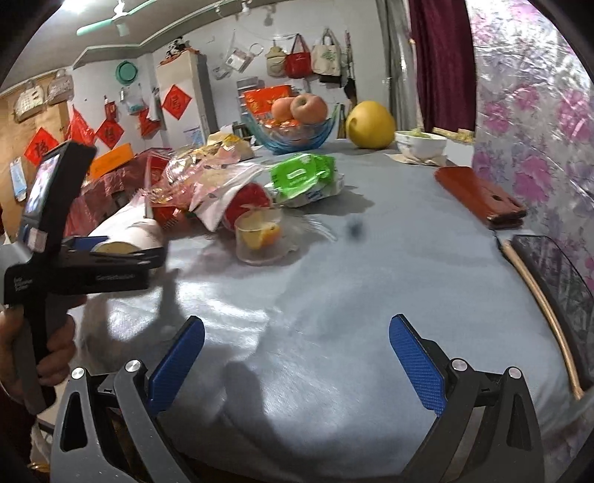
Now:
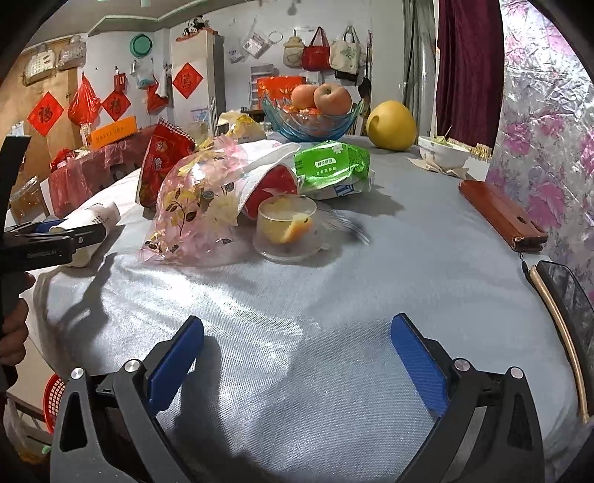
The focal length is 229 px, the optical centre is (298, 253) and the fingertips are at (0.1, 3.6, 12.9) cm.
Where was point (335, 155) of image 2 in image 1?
[304, 166]
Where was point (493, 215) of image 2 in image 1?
[468, 198]
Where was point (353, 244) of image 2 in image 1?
[320, 243]
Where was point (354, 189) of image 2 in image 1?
[323, 194]
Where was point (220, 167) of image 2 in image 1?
[201, 190]
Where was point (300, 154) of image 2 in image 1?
[274, 169]
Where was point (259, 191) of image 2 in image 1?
[236, 208]
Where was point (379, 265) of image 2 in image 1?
[341, 259]
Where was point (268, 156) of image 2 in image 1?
[236, 179]
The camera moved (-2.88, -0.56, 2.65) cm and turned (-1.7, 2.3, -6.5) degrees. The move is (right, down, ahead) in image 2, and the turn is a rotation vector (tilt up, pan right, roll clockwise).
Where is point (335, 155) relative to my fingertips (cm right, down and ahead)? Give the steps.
Same point in image 1: (304, 166)
Lens distortion: too large to triangulate
Estimated depth ≈ 21.7 cm
Right of the camera ≈ 3.8 cm
Down from the camera ≈ -10.0 cm
From the fingertips = (right, down, depth) − fingertips = (3.8, -10.0, 21.7) − (0.1, 3.6, 12.9) = (3.7, -13.6, 8.8) cm
Would closing now pinch that exact spot? no
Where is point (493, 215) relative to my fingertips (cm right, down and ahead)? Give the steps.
Same point in image 1: (468, 198)
Lens distortion: too large to triangulate
Estimated depth ≈ 19.8 cm
Right of the camera ≈ 23.5 cm
Down from the camera ≈ -4.5 cm
From the fingertips = (right, down, depth) − fingertips = (23.5, -4.5, 19.8) − (0.1, 3.6, 12.9) = (23.4, -8.1, 6.9) cm
Would closing now pinch that exact spot? no
